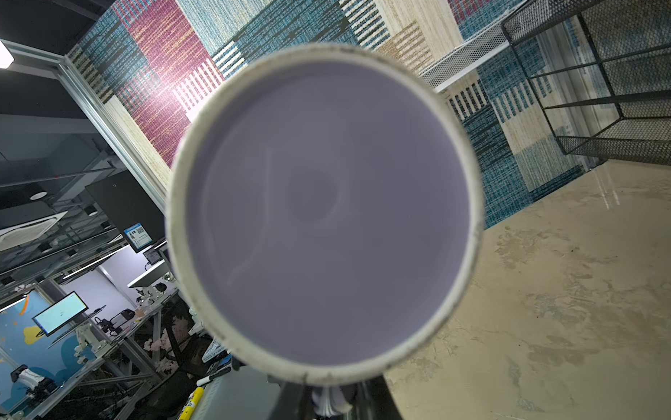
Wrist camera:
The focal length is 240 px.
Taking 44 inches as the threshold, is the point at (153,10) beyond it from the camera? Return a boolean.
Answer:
False
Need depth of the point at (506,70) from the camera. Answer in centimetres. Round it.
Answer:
About 60 centimetres.
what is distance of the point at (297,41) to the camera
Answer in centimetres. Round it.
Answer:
About 59 centimetres.
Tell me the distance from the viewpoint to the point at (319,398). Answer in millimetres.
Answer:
About 65 millimetres.
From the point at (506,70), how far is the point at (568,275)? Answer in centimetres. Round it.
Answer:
About 46 centimetres.
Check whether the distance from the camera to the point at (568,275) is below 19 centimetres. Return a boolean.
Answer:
False
